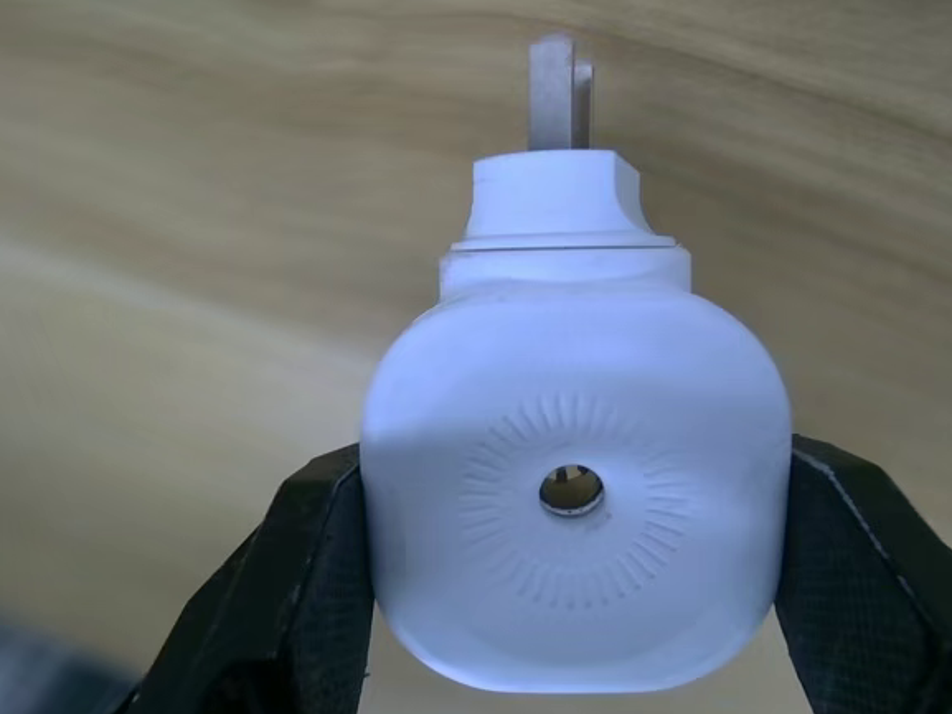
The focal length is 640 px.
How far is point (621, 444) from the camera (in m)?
0.081
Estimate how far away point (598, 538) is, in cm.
8.5
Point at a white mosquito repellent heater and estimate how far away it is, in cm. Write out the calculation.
Location: (574, 432)
Edge pixels: (553, 691), (603, 150)
Apparent size = √((603 − 553)² + (691 − 150)²) = 543 px
True size ≈ 7.2 cm
Distance = focal length × true size / apparent size = 640 × 7.2 / 543 = 8.5 cm
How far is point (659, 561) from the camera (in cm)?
8.4
